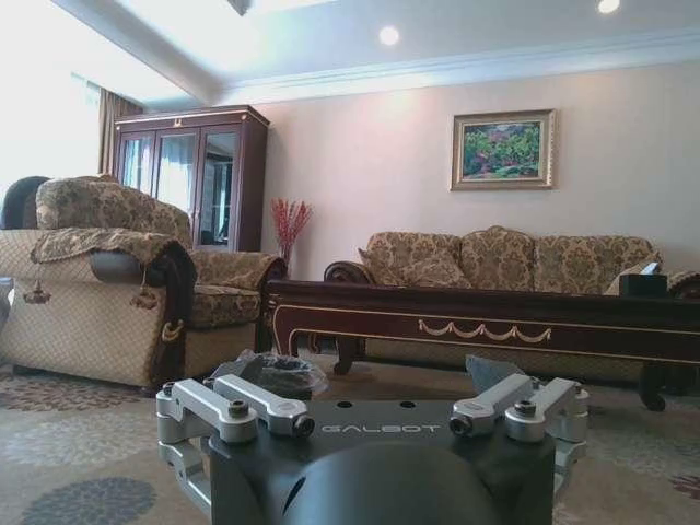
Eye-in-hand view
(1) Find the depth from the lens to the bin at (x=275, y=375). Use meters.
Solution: 1.100 m
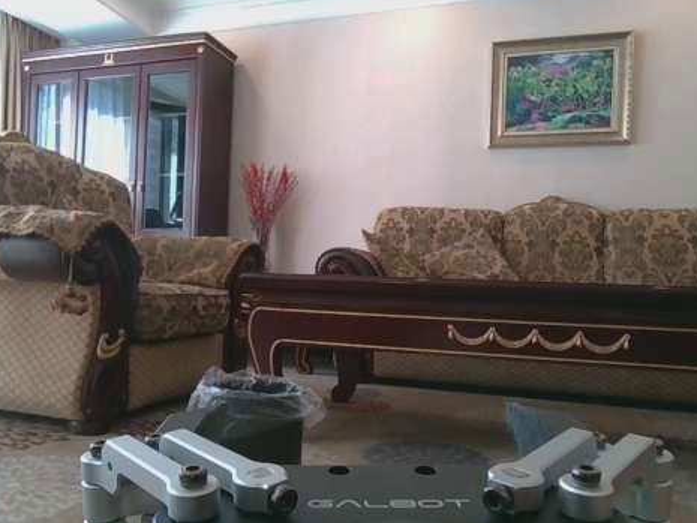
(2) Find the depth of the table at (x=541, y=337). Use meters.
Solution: 1.484 m
